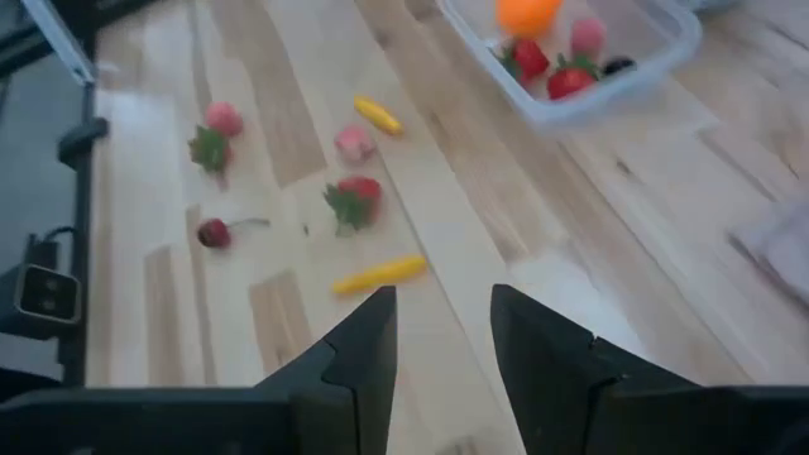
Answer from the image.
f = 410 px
If you counted objects on each side of the photo's vertical midline, which side's count, left or right, would include the pink round toy fruit at 223,119?
A: right
B: left
B
Which side of the pink round toy fruit at 223,119 do I put my fingers on to slide it closer to the gripper, left or right, in the camera view?
A: right
B: left
B
